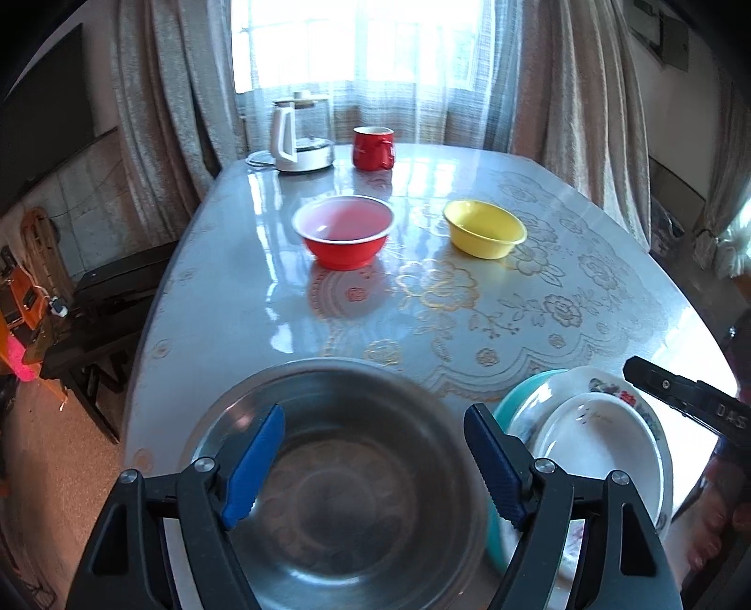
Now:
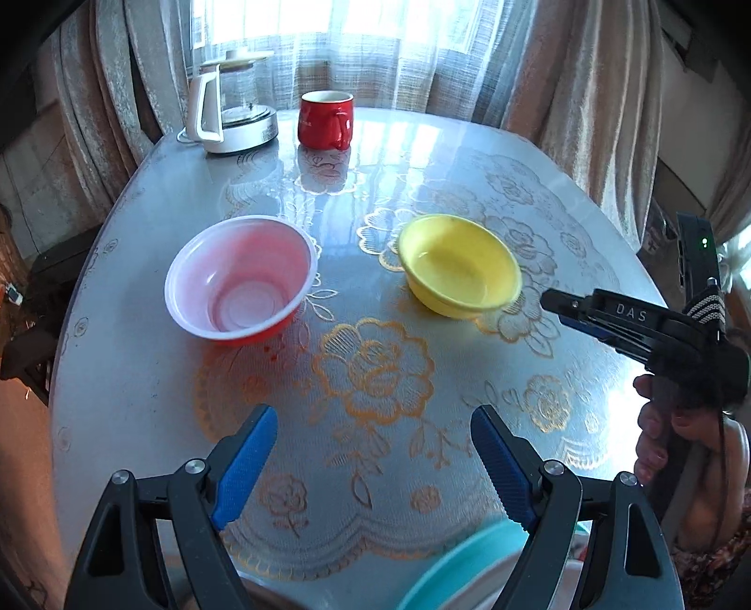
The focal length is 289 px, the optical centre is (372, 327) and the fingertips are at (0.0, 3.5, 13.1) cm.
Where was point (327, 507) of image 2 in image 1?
[416, 361]
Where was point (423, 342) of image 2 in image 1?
[467, 271]
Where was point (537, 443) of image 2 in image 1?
[560, 333]
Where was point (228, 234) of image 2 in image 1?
[328, 205]
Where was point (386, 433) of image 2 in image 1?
[452, 316]
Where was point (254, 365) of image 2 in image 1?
[354, 281]
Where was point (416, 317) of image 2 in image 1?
[460, 259]
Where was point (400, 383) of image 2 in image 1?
[456, 290]
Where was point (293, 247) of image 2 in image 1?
[376, 213]
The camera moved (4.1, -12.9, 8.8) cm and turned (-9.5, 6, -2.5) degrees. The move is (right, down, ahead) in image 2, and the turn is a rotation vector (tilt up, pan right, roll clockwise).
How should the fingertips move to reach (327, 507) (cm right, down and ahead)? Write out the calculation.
In image 1: (416, 361)
Lens distortion: too large to triangulate
Depth by eye ≈ 16.0 cm
Right of the camera ≈ -3.0 cm
Down from the camera ≈ 11.8 cm
From the fingertips = (right, down, depth) − fingertips = (-3.0, 11.8, 16.0) − (0.0, 3.5, 13.1) = (-3.0, 8.3, 2.9) cm
If I closed now, would that point be between the fingertips? no
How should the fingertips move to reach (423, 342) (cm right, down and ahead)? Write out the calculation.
In image 1: (467, 271)
Lens distortion: small
Corrected for the turn = (467, 271) rotated by (9.5, -6, 2.5) degrees = (441, 225)
Disparity in y = 225 − 342 = -117 px
Pixels from centre = 225 − 327 = -102 px
Depth = (focal length × move down − pixels from centre × move ahead) / disparity = (289 × (-12.9) − (-102) × 8.8) / (-117) = (-3728.1 − (-897.6)) / (-117) = -2830.5 / (-117) = 24.2 cm
Right of the camera = (x − centre x) × depth / focal length = (423 − 372) × 24.2 / 289 = 4.3 cm
Down from the camera = (y − centre y) × depth / focal length = (342 − 327) × 24.2 / 289 = 1.3 cm
From the fingertips = (right, down, depth) − fingertips = (4.3, 1.3, 24.2) − (0.0, 3.5, 13.1) = (4.3, -2.2, 11.1) cm
If I closed now, would that point be between the fingertips? no
